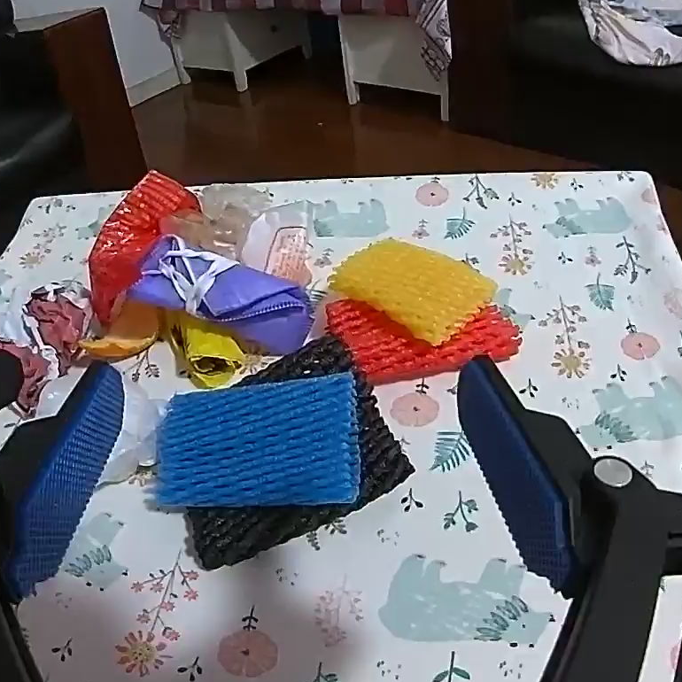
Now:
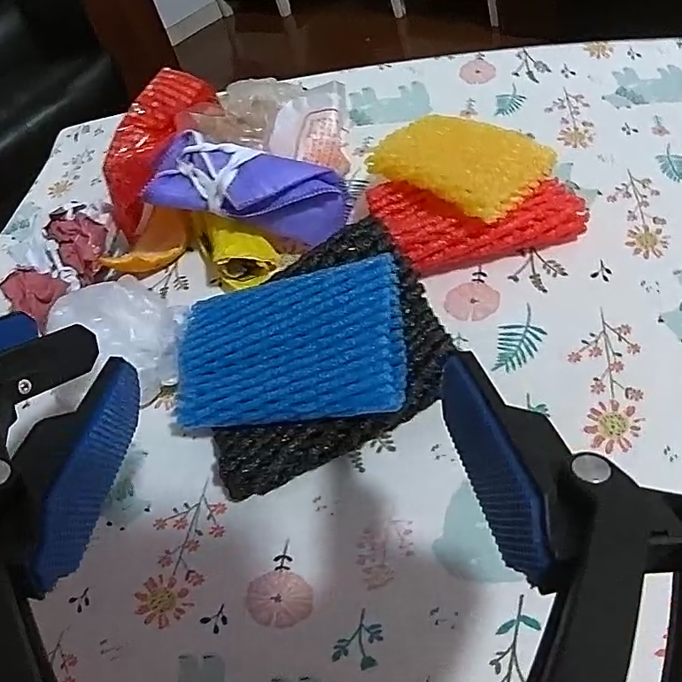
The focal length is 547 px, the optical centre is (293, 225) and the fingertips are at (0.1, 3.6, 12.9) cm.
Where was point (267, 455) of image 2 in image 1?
[237, 533]
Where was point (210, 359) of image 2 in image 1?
[188, 448]
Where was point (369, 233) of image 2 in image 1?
[332, 350]
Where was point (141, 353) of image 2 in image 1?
[125, 437]
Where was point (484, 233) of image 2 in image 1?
[429, 352]
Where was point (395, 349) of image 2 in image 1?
[353, 451]
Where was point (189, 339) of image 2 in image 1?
[168, 429]
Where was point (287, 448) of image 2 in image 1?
[256, 528]
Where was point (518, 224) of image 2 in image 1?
[460, 346]
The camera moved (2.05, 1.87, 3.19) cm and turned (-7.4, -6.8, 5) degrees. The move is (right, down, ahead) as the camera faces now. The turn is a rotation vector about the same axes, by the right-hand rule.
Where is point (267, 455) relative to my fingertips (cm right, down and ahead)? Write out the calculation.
Match in image 1: (237, 533)
Lens distortion: large, but it mostly cancels out here
With the camera's turn undone = (237, 533) rotated by (7.4, 6.8, -5) degrees = (326, 446)
Disparity in x = 326 − 267 = 59 px
Pixels from centre = 326 − 293 = 33 px
Depth = (focal length × move right − pixels from centre × move ahead) / disparity = (547 × 2.05 − 33 × 3.19) / 59 = (1121.35 − 105.27) / 59 = 1016.08 / 59 = 17.2 cm
Right of the camera ≈ -0.9 cm
Down from the camera ≈ 7.8 cm
Offset = (right, down, depth) − fingertips = (-0.9, 7.8, 17.2) − (0.1, 3.6, 12.9) = (-1.0, 4.2, 4.3) cm
Between the fingers? no
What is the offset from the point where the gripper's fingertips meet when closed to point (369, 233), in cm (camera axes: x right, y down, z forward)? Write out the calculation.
Match in image 1: (332, 350)
Lens distortion: too large to triangulate
Depth ≈ 20.6 cm
Right of the camera = (x − centre x) × depth / focal length = (369 − 293) × 20.6 / 547 = 2.9 cm
Down from the camera = (y − centre y) × depth / focal length = (233 − 225) × 20.6 / 547 = 0.3 cm
Offset = (right, down, depth) − fingertips = (2.9, 0.3, 20.6) − (0.1, 3.6, 12.9) = (2.8, -3.3, 7.7) cm
Between the fingers? no
